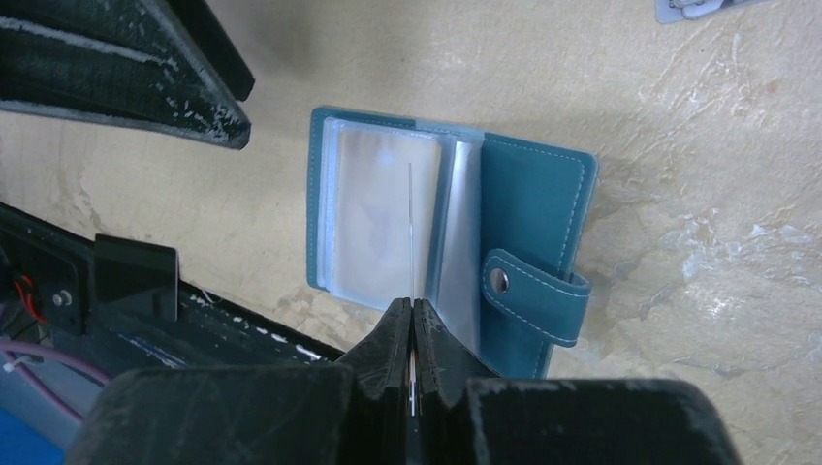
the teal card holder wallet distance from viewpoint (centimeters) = 17
